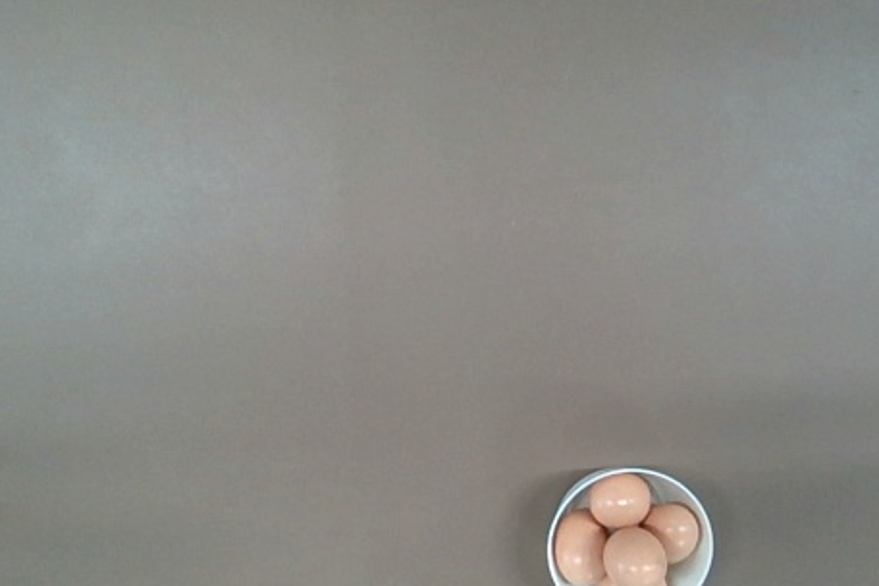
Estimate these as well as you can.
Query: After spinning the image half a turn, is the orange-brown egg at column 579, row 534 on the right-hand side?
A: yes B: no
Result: B
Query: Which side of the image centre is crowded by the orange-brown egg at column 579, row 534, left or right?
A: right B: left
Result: A
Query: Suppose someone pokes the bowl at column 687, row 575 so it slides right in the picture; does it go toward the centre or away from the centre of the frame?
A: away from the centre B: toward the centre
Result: A
